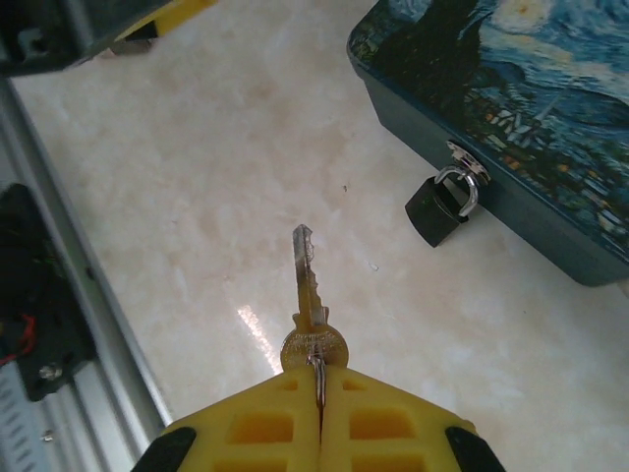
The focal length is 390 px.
Give me the depth of the point at 291,131. Use centimetres.
approximately 28.4 centimetres

Give me the depth of the point at 450,387. Use centimetres.
approximately 21.5 centimetres

Give me the depth of the point at 459,313. Use centimetres.
approximately 22.1 centimetres

Give me the depth of the point at 541,225. Use centimetres.
approximately 17.9 centimetres

Give me the depth of the point at 319,393. Use centimetres.
approximately 7.6 centimetres

Give me the depth of the point at 22,19. Use centimetres.
approximately 8.8 centimetres

Where along the depth axis is the point at 433,149, counting from the camera, in centimetres?
approximately 21.3 centimetres

